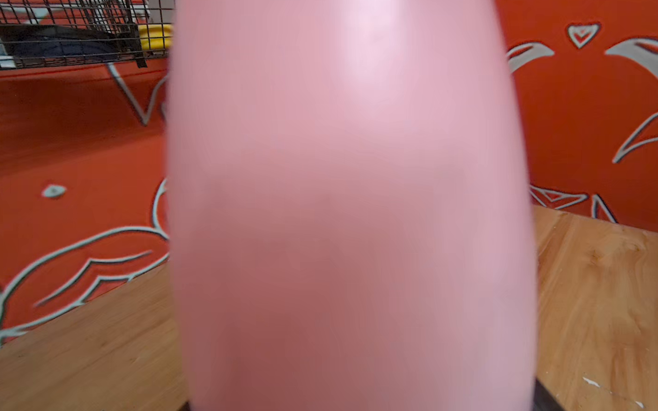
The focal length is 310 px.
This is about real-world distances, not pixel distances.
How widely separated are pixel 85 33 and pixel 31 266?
25.9 cm

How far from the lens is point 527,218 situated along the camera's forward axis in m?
0.057

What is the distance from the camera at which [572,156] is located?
47.9cm

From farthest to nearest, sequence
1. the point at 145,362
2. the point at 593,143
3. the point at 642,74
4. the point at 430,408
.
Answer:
1. the point at 593,143
2. the point at 642,74
3. the point at 145,362
4. the point at 430,408

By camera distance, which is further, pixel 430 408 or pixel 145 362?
pixel 145 362

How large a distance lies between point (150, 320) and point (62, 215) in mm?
157

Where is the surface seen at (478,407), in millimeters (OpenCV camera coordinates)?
(26, 33, 52)

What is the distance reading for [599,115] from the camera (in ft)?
1.419

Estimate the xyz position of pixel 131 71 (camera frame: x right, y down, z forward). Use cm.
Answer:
(-25.3, -16.6, 45.1)

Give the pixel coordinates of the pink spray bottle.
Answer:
(347,215)

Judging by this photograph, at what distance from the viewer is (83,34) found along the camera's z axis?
1.027 ft

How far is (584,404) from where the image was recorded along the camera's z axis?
226 millimetres

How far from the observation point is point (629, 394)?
0.224 meters

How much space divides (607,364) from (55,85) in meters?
0.628

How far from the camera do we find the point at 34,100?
39.1 centimetres

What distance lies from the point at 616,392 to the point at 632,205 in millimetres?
371

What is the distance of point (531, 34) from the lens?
0.461m

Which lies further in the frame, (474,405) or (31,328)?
(31,328)
